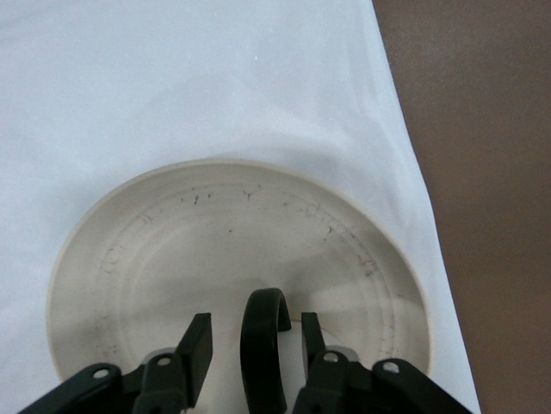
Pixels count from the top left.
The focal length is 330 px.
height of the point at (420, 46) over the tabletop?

Approximately 0.000 meters

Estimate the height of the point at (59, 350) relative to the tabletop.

Approximately 0.025 meters

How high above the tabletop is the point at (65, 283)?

Approximately 0.019 meters

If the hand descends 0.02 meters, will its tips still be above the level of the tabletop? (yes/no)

Yes

